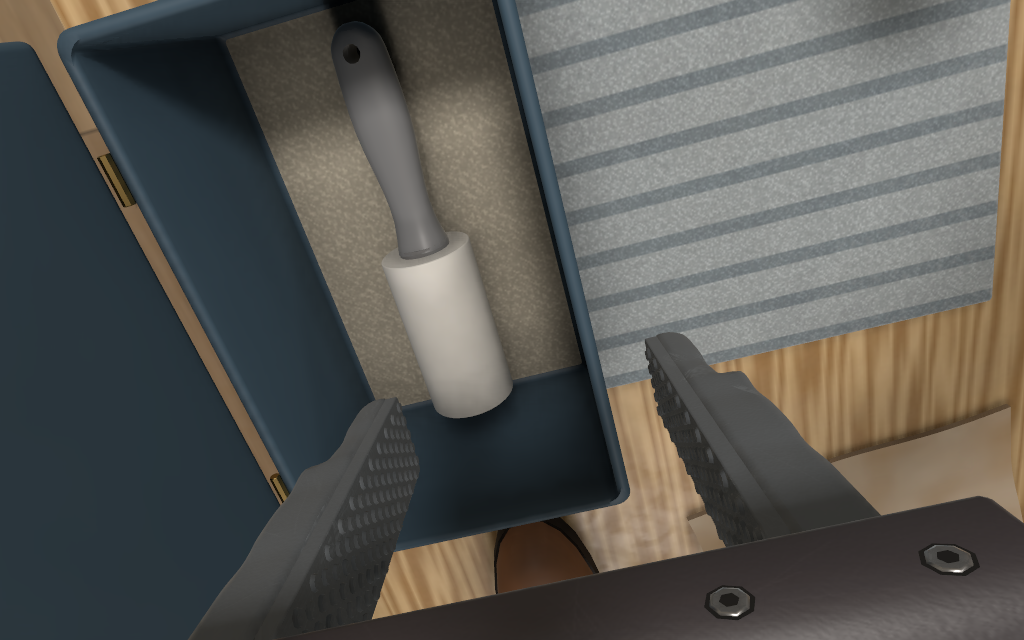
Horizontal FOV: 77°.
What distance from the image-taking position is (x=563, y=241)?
25.8 centimetres

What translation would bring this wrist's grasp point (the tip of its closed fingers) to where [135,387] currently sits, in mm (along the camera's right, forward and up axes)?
(-142, 51, 0)

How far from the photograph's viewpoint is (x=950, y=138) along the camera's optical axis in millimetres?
376

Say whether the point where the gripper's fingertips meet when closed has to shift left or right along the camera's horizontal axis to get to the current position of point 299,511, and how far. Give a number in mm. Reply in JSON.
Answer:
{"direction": "left", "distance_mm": 47}

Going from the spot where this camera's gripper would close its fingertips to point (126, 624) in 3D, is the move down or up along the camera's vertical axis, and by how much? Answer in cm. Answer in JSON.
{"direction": "down", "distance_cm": 7.5}

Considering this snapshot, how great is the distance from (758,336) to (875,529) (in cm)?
38.4

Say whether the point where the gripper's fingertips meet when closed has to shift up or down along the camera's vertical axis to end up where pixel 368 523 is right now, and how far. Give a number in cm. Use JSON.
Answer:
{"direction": "down", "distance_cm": 1.9}

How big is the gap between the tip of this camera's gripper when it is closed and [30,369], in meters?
0.152

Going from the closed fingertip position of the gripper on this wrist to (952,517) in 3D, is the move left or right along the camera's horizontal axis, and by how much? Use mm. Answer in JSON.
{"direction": "right", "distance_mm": 40}

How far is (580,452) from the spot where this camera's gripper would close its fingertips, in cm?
17.8

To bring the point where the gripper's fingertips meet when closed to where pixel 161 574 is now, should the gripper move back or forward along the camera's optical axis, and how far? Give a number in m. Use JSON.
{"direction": "forward", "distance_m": 0.046}

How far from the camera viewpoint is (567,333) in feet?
1.378

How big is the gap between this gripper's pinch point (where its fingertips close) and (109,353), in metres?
0.153

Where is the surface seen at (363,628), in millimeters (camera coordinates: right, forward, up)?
(-17, 73, -35)

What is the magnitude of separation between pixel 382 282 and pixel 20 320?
8.62 inches

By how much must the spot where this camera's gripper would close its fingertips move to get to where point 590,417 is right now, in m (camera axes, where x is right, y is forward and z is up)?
(0.041, 0.195, -0.033)

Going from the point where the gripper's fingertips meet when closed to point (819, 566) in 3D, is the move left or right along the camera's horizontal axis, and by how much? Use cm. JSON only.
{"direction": "right", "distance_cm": 2.6}

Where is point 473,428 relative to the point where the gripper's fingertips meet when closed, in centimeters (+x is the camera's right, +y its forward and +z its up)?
(-2.9, 21.7, -4.3)

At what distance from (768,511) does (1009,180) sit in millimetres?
419

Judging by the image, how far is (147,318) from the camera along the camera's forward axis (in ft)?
0.814
